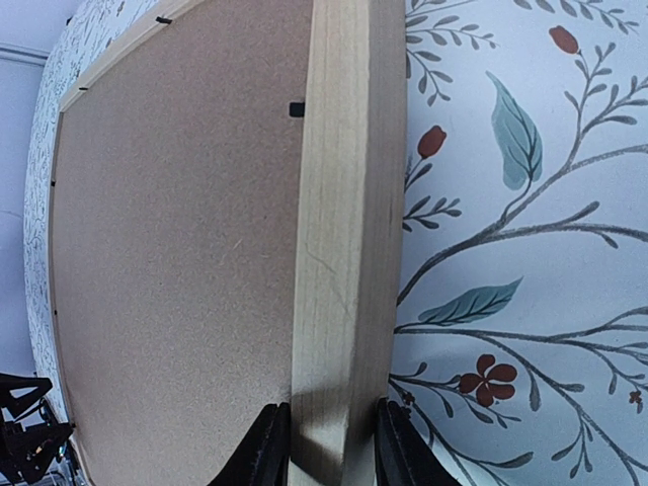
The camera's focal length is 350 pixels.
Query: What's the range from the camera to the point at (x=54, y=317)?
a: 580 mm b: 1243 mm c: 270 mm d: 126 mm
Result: c
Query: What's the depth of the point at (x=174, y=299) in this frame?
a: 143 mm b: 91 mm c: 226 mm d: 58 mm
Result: a
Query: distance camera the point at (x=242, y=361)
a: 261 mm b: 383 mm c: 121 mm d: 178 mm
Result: c
